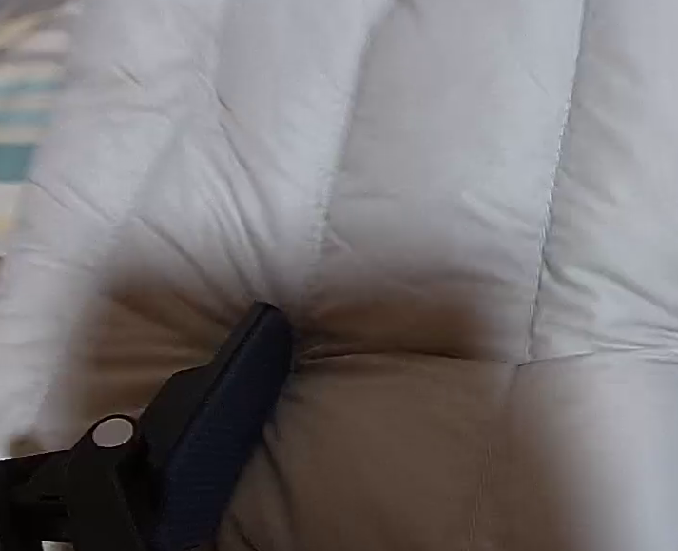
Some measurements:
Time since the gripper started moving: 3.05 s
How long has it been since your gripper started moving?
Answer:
It has been 3.05 s since my gripper started moving.
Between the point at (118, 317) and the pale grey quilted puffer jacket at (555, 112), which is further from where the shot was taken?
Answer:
The point at (118, 317)
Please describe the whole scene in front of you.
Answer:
Most of the view is taken up by a pale grey or white quilted item with stitched seams and puffy sections. My dark gripper reaches in from the lower left and touches it, with a brownish shadow around the contact area. A bit of striped cloth shows at the upper left edge.
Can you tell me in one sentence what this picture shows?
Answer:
A dark gripper finger is pressed against a pale, padded, quilted fabric item that fills most of the view.
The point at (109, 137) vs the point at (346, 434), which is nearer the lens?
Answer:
The point at (346, 434)
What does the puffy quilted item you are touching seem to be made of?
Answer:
It seems to be made of smooth woven fabric with soft padding inside.
